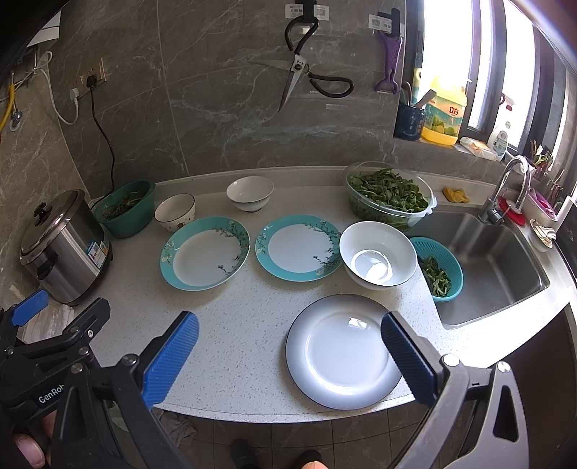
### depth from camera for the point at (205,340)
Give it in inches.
Its depth is about 12.8 inches.

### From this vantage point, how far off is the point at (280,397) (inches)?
It's roughly 10.5 inches from the lens.

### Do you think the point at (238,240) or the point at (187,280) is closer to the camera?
The point at (187,280), by the look of it.

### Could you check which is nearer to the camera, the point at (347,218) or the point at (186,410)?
That's the point at (186,410).

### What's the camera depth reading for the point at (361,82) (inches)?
Its depth is about 15.6 inches.

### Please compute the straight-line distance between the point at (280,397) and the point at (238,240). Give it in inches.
I get 12.4 inches.

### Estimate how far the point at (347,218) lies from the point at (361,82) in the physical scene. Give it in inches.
That's roughly 13.7 inches.

